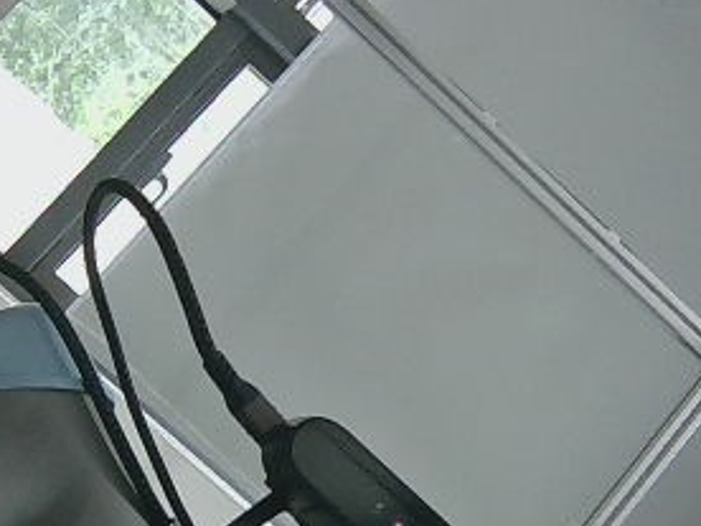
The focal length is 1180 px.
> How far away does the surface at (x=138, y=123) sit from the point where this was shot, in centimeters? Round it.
About 279 centimeters from the camera.
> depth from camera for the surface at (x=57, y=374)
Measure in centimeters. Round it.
About 44 centimeters from the camera.
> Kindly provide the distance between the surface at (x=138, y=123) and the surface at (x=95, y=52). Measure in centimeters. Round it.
I get 20 centimeters.
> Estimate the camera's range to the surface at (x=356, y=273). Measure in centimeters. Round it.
275 centimeters or so.
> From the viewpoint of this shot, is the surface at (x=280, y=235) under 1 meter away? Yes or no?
No
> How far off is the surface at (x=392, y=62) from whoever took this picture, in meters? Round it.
Its depth is about 1.42 meters.
